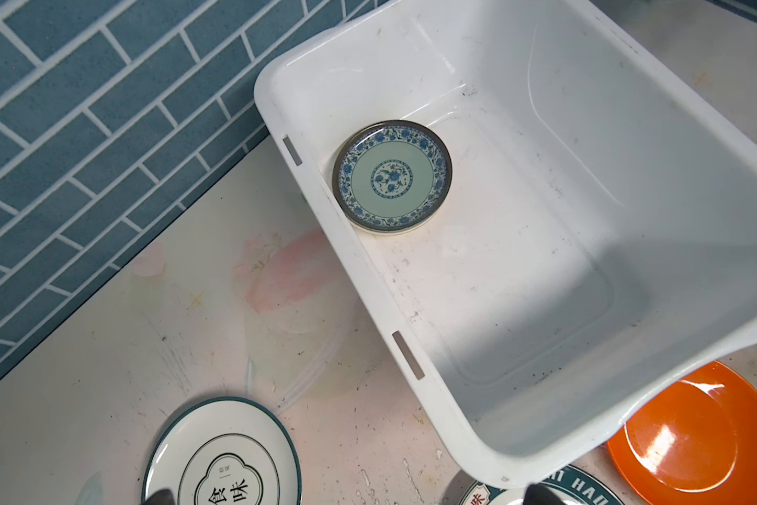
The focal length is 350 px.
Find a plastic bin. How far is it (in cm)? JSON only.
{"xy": [538, 282], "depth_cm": 40.7}
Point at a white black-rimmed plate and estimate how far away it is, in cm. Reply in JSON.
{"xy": [223, 489], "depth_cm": 39.1}
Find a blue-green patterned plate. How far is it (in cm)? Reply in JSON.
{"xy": [392, 176], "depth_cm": 45.2}
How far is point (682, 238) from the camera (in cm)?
33.7
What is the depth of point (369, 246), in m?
0.447
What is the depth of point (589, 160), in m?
0.393
